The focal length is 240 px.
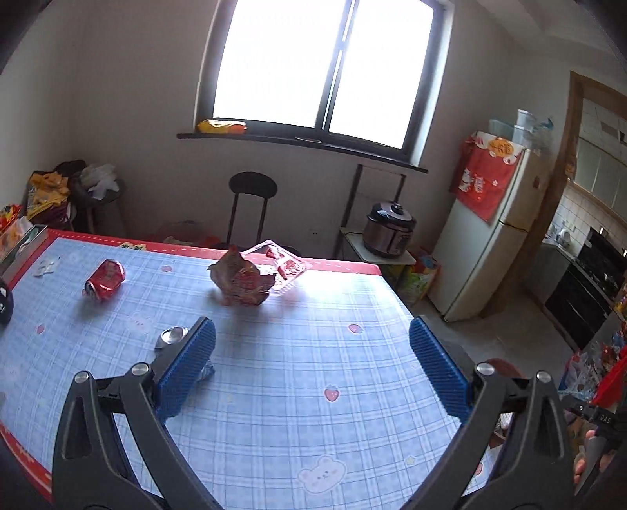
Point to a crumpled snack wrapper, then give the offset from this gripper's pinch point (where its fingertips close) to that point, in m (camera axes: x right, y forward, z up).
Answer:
(241, 281), offset (-0.115, 0.240, -0.012)

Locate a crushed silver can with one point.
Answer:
(173, 337)

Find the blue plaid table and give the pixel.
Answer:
(313, 392)

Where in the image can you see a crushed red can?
[105,279]

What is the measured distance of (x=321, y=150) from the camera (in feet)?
4.147

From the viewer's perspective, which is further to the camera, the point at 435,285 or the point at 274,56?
the point at 435,285

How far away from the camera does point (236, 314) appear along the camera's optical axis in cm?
43.8

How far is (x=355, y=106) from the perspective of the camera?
1.298 meters

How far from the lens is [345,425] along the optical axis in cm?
29.2

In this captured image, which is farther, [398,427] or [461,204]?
[461,204]

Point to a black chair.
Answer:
(253,188)

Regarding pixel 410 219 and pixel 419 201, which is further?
pixel 419 201

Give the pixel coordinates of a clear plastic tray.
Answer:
(280, 260)

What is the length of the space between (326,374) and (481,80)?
206.3 centimetres

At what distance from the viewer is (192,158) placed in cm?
108.5

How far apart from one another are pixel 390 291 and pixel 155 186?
126.7 centimetres

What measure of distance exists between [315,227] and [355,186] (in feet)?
1.207

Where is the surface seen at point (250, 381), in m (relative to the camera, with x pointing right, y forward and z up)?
(-0.100, 0.330, -0.202)

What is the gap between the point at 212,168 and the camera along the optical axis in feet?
3.767

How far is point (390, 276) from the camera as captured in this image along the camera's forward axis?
1582mm

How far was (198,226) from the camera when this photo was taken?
128.0 centimetres

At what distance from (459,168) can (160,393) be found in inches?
73.63

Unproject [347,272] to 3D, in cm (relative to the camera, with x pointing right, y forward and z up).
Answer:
(8.7, 63.2, -5.3)
